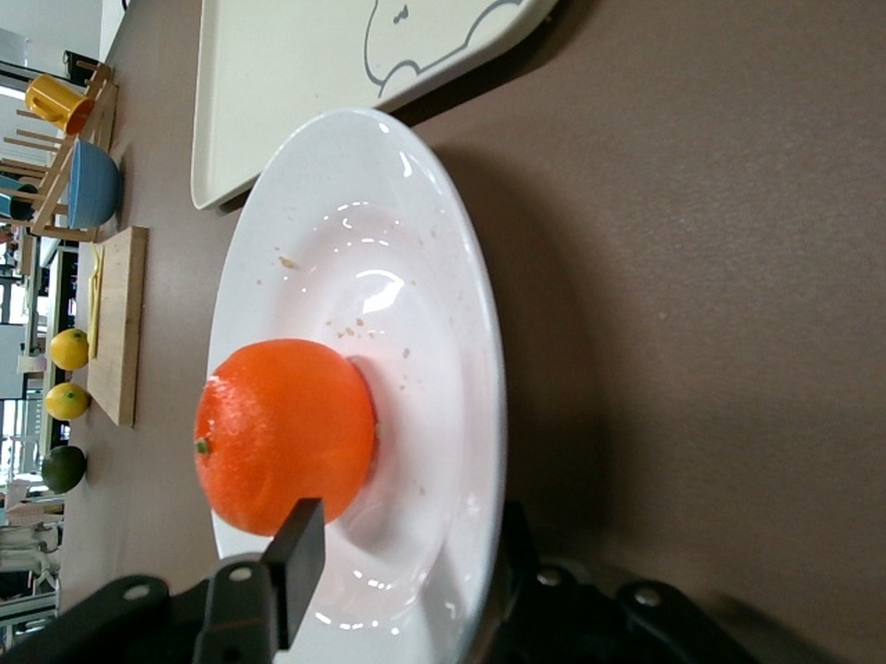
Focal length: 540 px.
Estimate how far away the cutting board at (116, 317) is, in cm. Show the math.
True size ≈ 23.7 cm
Endpoints: (109, 416), (123, 231)
Apparent size = sqrt((123 - 109)^2 + (416 - 231)^2) = 186 px
Distance = focal length * true size / apparent size = 540 * 23.7 / 186 = 68.8 cm
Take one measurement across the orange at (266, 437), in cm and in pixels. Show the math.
True size ≈ 6.8 cm
Endpoints: (195, 437), (374, 437)
Apparent size = 374 - 195 = 179 px
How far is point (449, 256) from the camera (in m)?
0.150
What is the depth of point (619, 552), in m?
0.135
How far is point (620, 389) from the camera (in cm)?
13.8
